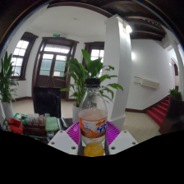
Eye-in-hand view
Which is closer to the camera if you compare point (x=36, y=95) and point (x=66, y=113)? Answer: point (x=36, y=95)
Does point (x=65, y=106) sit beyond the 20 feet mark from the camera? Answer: no
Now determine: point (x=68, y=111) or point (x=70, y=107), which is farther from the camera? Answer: point (x=70, y=107)
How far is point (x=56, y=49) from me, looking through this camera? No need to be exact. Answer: 9 feet
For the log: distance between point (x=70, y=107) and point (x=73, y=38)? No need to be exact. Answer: 11 feet
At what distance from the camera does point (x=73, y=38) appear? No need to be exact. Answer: 9 feet
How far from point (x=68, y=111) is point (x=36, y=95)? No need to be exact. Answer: 5 feet
